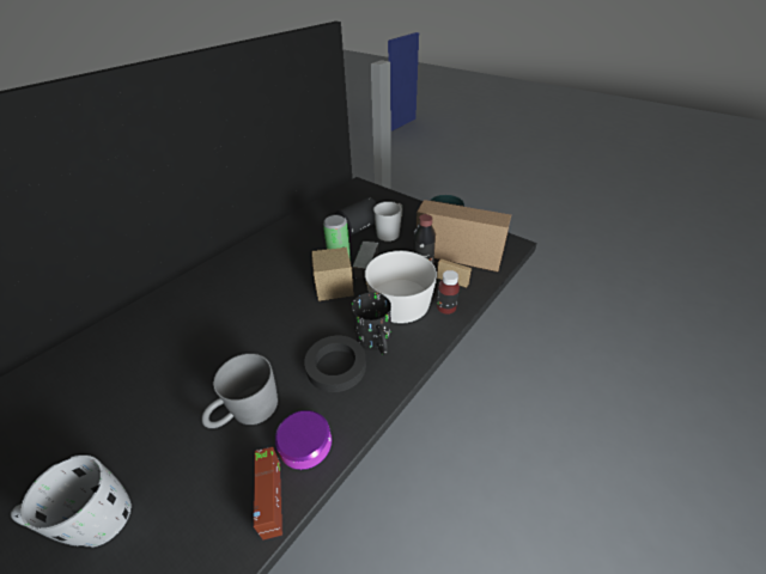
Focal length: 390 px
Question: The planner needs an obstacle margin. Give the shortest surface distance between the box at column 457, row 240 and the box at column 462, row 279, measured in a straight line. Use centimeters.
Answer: ~5.9 cm

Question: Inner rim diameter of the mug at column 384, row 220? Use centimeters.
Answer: ~6.6 cm

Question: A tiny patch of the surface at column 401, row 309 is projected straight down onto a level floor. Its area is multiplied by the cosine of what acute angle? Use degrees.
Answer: ~83°

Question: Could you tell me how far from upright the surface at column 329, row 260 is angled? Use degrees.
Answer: ~90°

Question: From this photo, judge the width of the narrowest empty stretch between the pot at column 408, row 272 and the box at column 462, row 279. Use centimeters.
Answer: ~4.9 cm

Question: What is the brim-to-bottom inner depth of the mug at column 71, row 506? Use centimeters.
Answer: ~9.5 cm

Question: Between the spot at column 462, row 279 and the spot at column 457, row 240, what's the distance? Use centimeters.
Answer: ~9.8 cm

